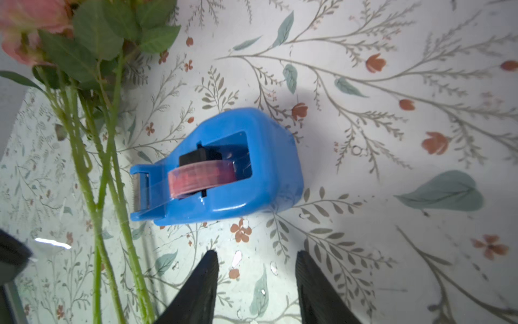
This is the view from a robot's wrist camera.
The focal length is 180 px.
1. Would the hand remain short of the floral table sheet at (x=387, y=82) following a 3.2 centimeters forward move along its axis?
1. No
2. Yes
2
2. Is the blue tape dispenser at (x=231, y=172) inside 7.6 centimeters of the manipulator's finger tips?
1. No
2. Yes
2
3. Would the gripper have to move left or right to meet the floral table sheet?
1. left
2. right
2
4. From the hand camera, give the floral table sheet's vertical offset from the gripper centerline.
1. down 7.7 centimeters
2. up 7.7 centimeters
2
